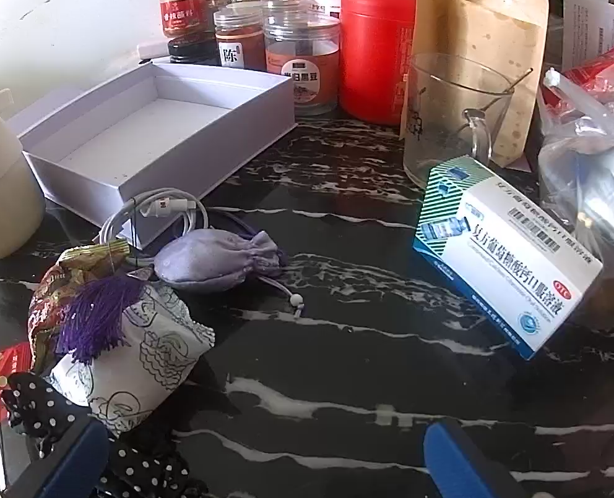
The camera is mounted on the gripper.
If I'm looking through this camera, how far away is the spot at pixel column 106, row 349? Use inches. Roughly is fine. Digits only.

6

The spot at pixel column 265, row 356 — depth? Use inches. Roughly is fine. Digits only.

8

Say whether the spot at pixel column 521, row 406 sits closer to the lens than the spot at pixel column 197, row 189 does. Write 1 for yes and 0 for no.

1

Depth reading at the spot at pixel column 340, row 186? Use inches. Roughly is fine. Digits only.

13

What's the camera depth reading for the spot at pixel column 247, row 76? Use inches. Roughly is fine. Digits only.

16

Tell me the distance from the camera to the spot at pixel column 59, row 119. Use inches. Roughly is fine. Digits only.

14

